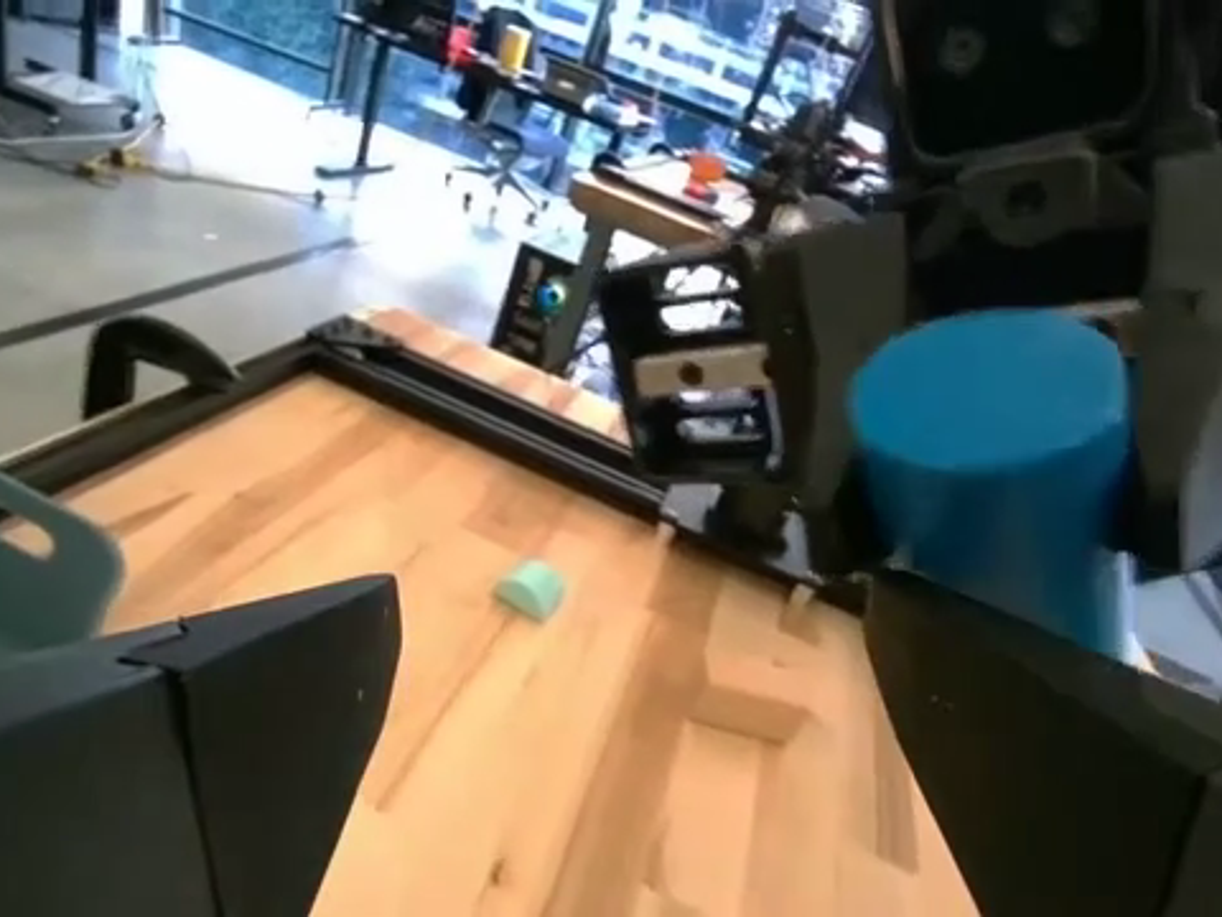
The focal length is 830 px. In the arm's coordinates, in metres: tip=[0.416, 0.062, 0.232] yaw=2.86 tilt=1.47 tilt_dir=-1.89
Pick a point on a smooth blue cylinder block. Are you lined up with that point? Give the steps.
Smooth blue cylinder block: at (991, 393)
Where the gripper would land if lowered vertically: below the image
Error right in the image ≈ 0.028 m
Error up in the image ≈ -0.001 m
Image right, in the arm's axes = (cos(yaw), sin(yaw)) = (cos(2.86), sin(2.86)) = (-0.961, 0.278)
Image up, in the arm's axes = (-sin(yaw), cos(yaw)) = (-0.278, -0.961)
Move = error right × image right + error up × image up = 0.028 × (-0.961, 0.278) + (-0.001) × (-0.278, -0.961) = (-0.027, 0.009) m
New position = tip + move = (0.416, 0.062) + (-0.027, 0.009) = (0.389, 0.071) m
Distance to move = √((-0.027)² + 0.009²) = 0.028 m
Lined up (within 0.02 m)? 0.028 ≥ 0.02, so no
